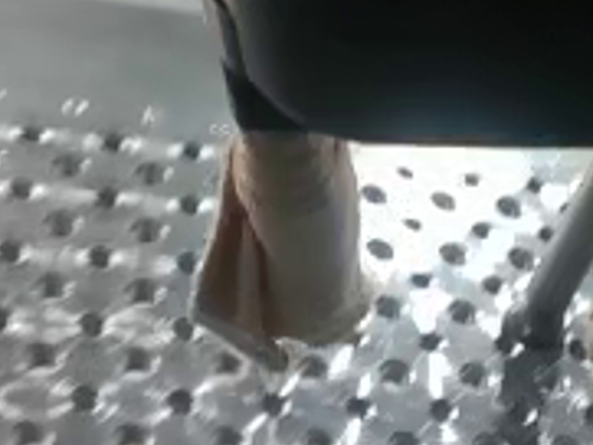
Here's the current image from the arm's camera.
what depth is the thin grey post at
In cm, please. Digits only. 23
